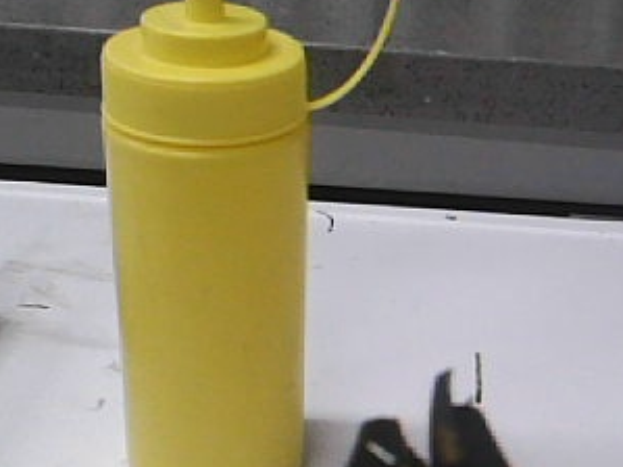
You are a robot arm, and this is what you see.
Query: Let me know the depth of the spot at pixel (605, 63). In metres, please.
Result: 0.545
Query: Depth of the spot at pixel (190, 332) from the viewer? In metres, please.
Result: 0.330
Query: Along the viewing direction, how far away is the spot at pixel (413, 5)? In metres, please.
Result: 0.637
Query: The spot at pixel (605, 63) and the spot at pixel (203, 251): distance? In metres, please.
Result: 0.315
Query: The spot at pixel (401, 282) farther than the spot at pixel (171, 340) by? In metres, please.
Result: 0.188
